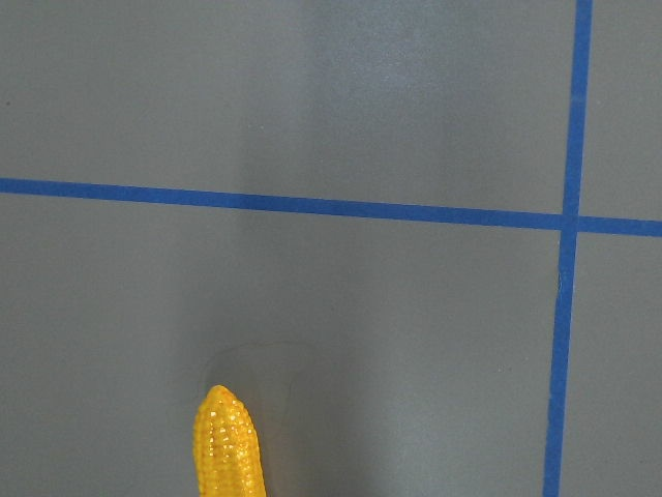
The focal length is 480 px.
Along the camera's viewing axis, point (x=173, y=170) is 32.2cm out.
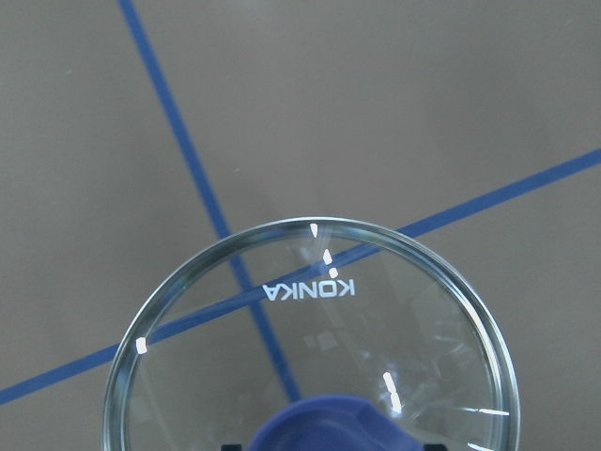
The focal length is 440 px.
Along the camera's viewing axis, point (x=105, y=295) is 32.2cm out.
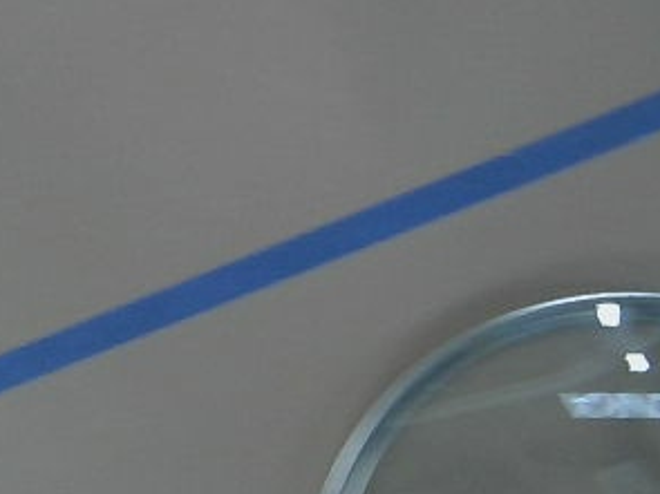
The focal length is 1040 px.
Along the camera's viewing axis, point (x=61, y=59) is 29.6cm out.
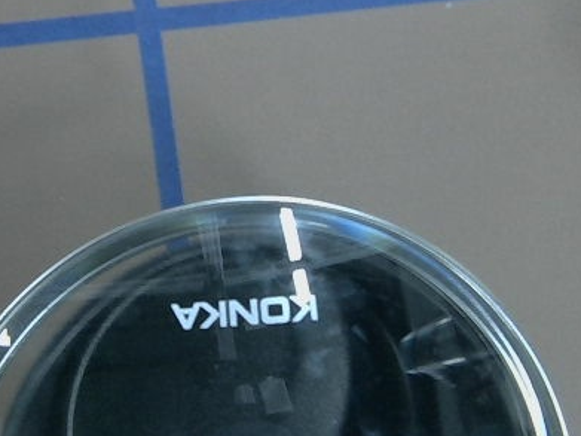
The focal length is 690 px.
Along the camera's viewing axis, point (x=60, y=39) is 28.7cm out.
